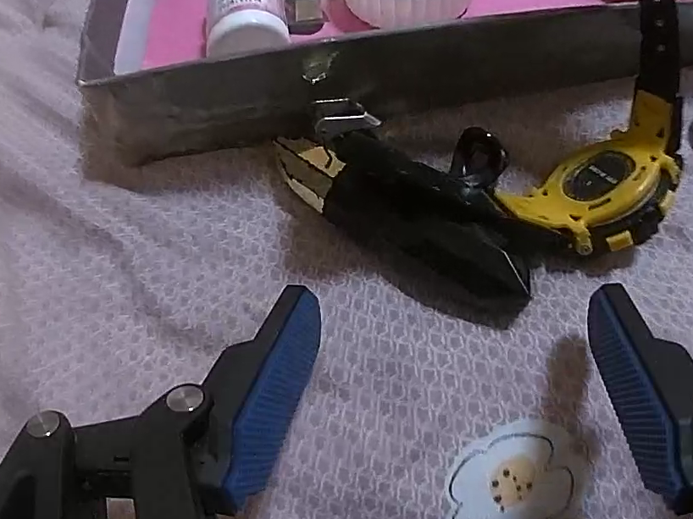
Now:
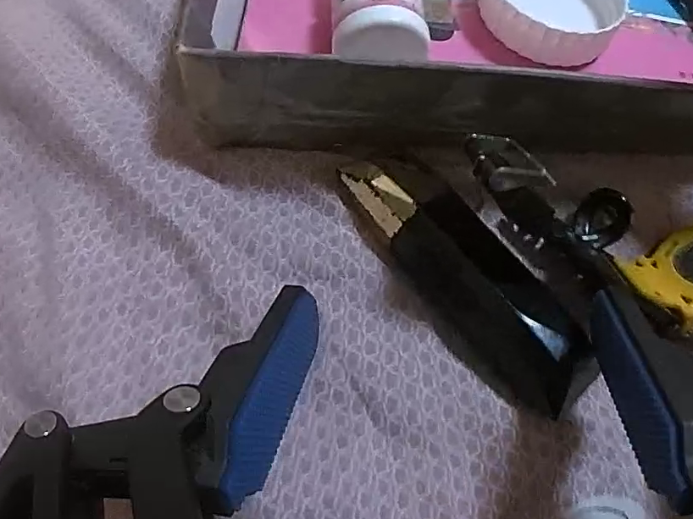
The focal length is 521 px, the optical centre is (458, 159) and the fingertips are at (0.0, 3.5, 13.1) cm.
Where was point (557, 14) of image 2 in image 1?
out of view
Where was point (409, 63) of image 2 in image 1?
[259, 51]
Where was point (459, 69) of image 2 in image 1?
[304, 47]
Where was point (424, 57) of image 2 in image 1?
[283, 47]
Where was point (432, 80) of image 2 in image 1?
[288, 63]
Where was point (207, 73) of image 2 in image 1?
[105, 100]
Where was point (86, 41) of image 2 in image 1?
[23, 101]
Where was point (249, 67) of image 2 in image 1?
[133, 86]
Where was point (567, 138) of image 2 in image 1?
[446, 93]
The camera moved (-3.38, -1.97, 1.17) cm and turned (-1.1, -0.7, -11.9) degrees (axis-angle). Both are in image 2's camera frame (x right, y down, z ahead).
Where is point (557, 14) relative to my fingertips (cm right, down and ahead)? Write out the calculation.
Same point in image 1: out of view, so can't triangulate
Depth by eye ≈ 17.2 cm
Right of the camera ≈ 3.4 cm
Down from the camera ≈ -5.0 cm
From the fingertips = (right, down, depth) - fingertips = (3.4, -5.0, 17.2) - (0.0, 3.5, 13.1) = (3.4, -8.5, 4.1) cm
Would closing now pinch that exact spot? no
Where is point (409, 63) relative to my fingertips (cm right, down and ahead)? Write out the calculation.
Same point in image 1: (259, 51)
Lens distortion: too large to triangulate
Depth by eye ≈ 11.8 cm
Right of the camera = (x - centre x) · depth / focal length = (409 - 458) · 11.8 / 521 = -1.1 cm
Down from the camera = (y - centre y) · depth / focal length = (63 - 159) · 11.8 / 521 = -2.2 cm
From the fingertips = (right, down, depth) - fingertips = (-1.1, -2.2, 11.8) - (0.0, 3.5, 13.1) = (-1.1, -5.7, -1.3) cm
Would closing now pinch that exact spot? no
